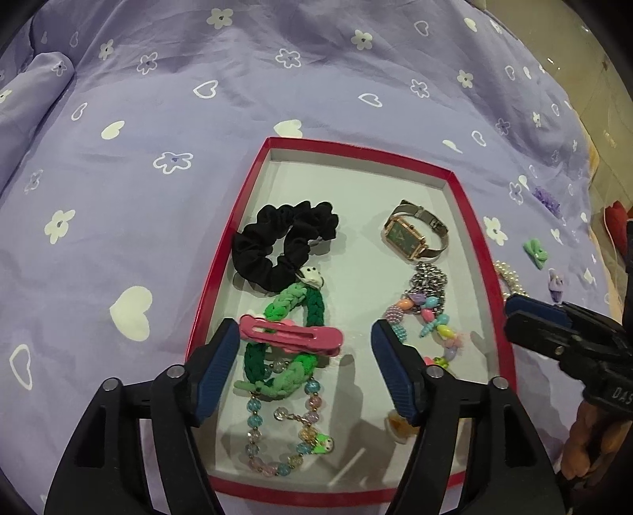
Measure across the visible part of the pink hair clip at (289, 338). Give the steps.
Real size ≈ 1.8 cm
Endpoints: (287, 353), (292, 322)
Apparent size = √((292 - 287)² + (353 - 322)²) = 31 px
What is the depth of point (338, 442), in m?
0.115
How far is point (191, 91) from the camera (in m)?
0.257
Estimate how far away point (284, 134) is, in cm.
26.8
